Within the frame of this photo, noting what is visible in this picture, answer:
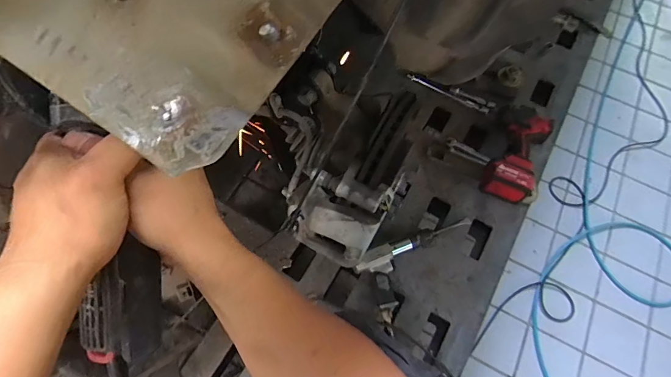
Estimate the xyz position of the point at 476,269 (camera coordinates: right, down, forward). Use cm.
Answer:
(37.5, 21.6, 100.8)

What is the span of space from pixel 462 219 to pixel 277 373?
877 mm

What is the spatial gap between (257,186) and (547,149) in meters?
1.114

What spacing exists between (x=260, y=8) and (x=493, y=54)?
0.710 metres

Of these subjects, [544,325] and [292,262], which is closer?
[292,262]

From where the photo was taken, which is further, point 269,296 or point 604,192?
point 604,192

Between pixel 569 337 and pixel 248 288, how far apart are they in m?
1.719

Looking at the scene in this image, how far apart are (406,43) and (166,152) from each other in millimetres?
701

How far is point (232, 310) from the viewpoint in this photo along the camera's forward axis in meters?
0.297

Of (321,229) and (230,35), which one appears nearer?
(230,35)

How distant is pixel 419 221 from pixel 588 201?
1.314m

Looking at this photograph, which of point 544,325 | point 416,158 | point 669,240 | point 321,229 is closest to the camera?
point 321,229

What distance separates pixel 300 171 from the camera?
595 mm

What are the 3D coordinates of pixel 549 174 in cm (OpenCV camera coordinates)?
(112.0, -7.2, 197.5)

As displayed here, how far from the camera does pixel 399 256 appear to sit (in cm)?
98.9

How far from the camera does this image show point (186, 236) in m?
0.278

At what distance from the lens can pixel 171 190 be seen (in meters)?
0.272

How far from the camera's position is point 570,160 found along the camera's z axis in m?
2.021

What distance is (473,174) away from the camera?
1.111 m

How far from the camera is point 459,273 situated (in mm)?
990

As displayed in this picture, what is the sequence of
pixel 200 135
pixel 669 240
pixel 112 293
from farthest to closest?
pixel 669 240 > pixel 112 293 > pixel 200 135

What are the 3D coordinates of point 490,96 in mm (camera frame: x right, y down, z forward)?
(505, -299, 1230)

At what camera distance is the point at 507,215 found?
107.6 centimetres
